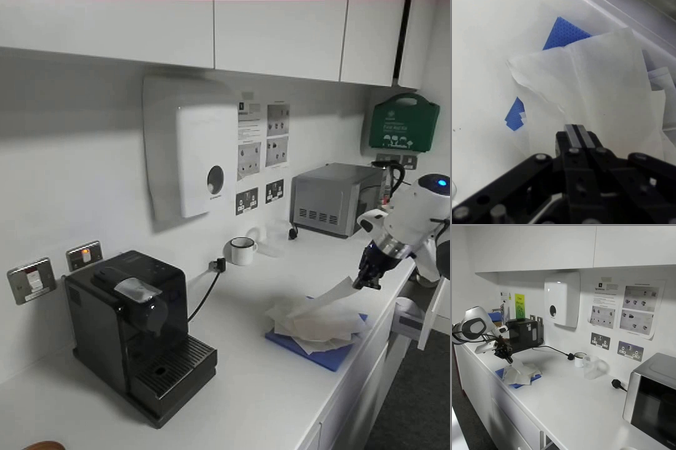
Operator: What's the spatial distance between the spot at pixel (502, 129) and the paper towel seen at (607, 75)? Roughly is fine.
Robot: 20 cm.
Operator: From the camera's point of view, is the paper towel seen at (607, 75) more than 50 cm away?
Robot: No.
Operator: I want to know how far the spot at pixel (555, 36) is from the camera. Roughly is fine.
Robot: 26 cm.
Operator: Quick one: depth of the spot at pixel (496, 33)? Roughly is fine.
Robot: 28 cm.
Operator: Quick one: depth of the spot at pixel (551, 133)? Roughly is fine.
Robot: 33 cm.
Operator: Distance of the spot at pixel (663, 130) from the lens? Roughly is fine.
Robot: 28 cm.
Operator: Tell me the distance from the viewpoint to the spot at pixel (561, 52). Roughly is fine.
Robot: 26 cm.
